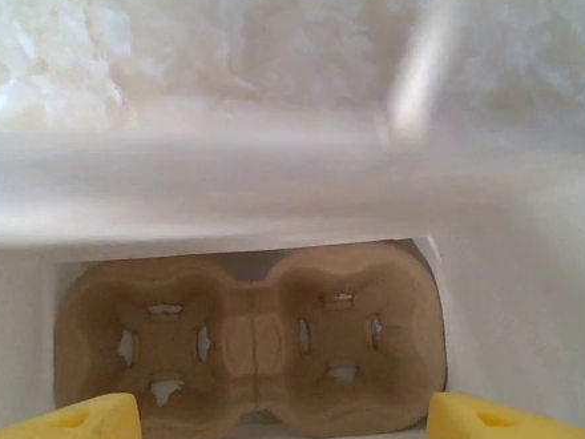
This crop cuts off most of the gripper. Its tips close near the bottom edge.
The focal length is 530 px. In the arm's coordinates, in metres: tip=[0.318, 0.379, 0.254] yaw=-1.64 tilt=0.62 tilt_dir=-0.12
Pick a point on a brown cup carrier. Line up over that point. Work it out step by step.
Brown cup carrier: at (250, 342)
Going straight down, the gripper lands at: (267, 346)
Offset right in the picture ≈ -0.010 m
Offset up in the picture ≈ 0.002 m
Picture right, in the arm's axes = (cos(yaw), sin(yaw)) = (cos(-1.64), sin(-1.64)) = (-0.069, -0.998)
Picture up, in the arm's axes = (-sin(yaw), cos(yaw)) = (0.998, -0.069)
Move = offset right × picture right + offset up × picture up = -0.010 × (-0.069, -0.998) + 0.002 × (0.998, -0.069) = (0.003, 0.010) m
Goal = tip + move = (0.318, 0.379) + (0.003, 0.010) = (0.321, 0.389) m
Distance to move = √(0.003² + 0.010²) = 0.010 m
Lined up to begin with (within 0.02 m)? 0.010 < 0.02, so yes
